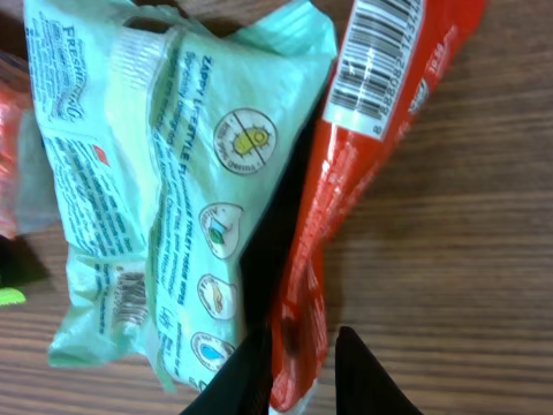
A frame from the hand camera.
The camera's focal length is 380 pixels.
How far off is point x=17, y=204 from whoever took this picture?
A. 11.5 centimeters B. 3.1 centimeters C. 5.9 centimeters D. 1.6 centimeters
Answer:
A.
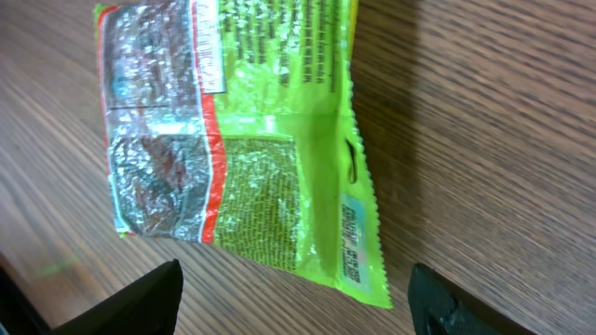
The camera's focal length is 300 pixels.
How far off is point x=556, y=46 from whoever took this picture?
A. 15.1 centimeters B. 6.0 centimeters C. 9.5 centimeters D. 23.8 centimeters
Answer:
C.
